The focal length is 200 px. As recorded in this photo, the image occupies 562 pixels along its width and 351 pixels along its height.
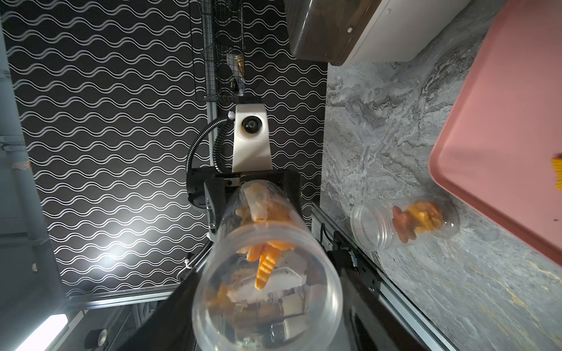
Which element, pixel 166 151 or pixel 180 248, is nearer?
pixel 166 151

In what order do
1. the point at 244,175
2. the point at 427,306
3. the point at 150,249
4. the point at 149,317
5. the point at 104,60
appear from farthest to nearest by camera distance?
1. the point at 150,249
2. the point at 104,60
3. the point at 427,306
4. the point at 244,175
5. the point at 149,317

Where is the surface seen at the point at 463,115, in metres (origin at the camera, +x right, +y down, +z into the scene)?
(0.256, -0.071, 0.262)

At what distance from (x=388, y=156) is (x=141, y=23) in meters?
0.77

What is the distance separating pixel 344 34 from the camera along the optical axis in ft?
0.87

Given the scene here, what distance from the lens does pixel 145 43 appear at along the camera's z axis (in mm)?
602

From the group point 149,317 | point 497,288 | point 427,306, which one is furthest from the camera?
point 427,306

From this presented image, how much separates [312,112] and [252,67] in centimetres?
26.1

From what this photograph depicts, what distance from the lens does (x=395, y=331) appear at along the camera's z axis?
2.45 inches

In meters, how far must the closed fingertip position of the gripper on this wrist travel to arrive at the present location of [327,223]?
0.62

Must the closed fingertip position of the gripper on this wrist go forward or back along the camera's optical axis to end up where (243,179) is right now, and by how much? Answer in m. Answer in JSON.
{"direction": "forward", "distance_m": 0.111}

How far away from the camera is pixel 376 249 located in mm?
271

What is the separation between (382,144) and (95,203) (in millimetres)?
870

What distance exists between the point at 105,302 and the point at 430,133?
3.482 feet

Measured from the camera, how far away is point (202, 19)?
0.61m

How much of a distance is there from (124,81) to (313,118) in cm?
63.2

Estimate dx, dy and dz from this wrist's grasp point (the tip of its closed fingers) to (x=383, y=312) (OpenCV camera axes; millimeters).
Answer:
(39, -5, -26)

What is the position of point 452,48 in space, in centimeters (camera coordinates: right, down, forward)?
(25.3, -16.1, 27.4)

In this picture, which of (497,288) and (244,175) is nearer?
(244,175)

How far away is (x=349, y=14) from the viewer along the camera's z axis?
0.24 m

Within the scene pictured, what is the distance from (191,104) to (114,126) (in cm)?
24.5

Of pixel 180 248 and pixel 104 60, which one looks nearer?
pixel 104 60

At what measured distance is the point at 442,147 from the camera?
28.9cm

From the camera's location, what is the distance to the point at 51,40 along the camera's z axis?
561 millimetres

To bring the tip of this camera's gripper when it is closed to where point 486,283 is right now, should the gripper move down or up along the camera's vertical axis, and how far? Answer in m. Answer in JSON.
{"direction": "down", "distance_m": 0.080}

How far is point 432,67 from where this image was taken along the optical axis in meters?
0.30

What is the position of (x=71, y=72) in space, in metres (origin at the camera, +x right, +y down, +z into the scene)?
(-0.594, -0.274, 0.581)
